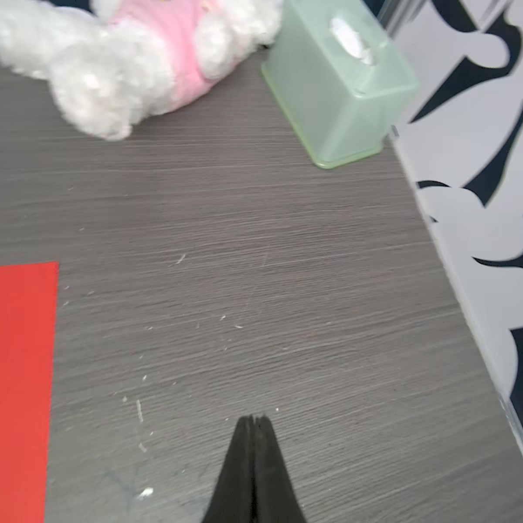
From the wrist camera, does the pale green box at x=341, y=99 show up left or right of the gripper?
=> Right, no doubt.
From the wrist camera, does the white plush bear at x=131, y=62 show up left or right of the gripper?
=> Left, no doubt.
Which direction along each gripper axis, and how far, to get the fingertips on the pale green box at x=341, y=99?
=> Move 89 mm right, 96 mm up and 315 mm forward.
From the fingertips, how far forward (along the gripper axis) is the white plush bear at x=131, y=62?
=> Something like 229 mm.
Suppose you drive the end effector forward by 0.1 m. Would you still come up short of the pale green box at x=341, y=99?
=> Yes.
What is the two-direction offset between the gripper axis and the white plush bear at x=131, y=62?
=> Go 111 mm left and 120 mm up.
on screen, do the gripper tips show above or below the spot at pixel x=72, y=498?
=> The gripper tips appear above the spot at pixel x=72, y=498 in the photo.
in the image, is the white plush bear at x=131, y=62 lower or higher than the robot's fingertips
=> The white plush bear at x=131, y=62 is higher in the image.
